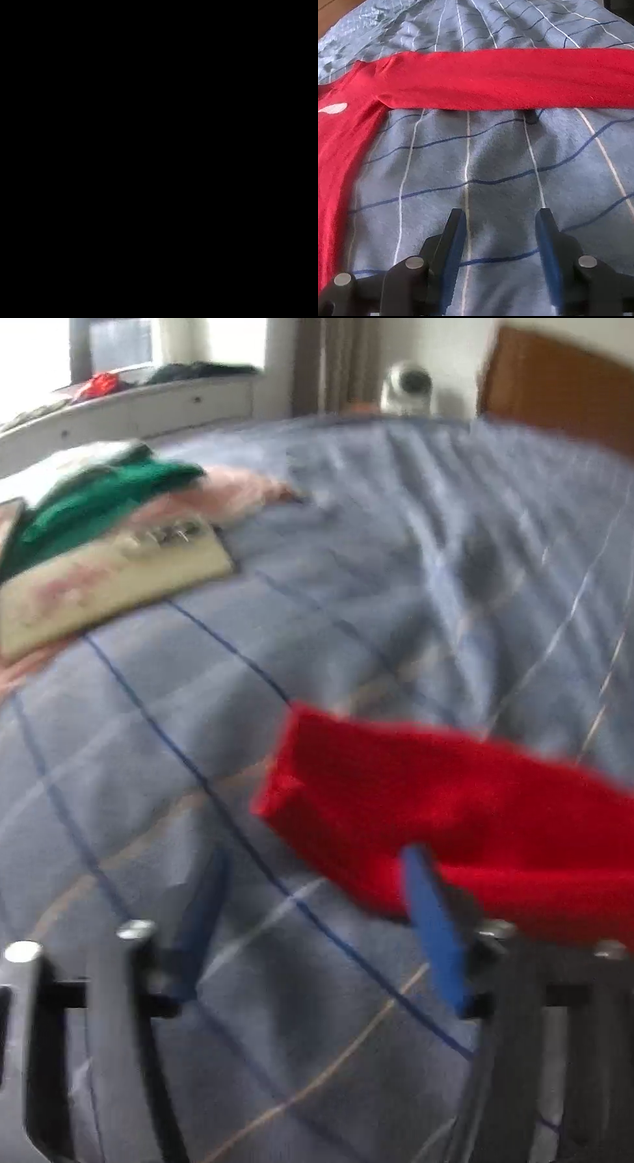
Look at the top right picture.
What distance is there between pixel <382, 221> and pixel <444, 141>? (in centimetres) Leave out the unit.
7.7

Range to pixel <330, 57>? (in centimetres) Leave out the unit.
74.1

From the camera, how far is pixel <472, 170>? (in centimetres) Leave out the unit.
16.3

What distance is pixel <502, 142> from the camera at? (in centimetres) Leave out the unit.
17.4

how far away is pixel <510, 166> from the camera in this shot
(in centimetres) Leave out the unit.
16.1

